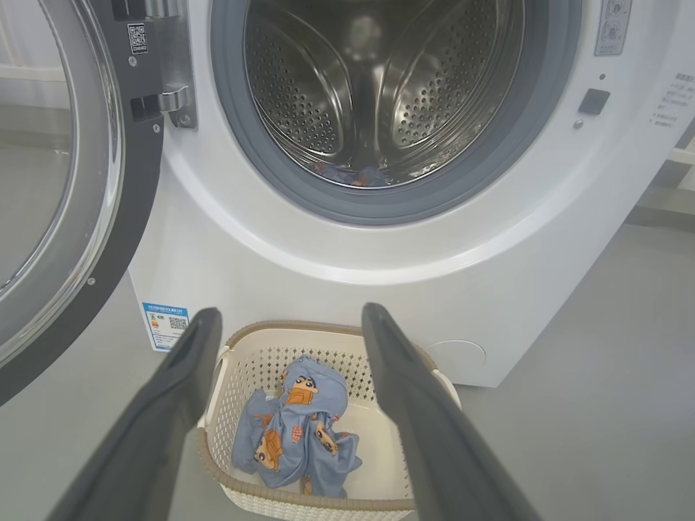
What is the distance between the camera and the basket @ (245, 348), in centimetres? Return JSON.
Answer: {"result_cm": 47.3}
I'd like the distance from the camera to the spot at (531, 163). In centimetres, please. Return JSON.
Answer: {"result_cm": 38.6}
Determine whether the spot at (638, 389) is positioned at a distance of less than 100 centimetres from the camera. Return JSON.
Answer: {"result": true}
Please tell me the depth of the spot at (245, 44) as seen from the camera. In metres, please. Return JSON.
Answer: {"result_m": 0.300}
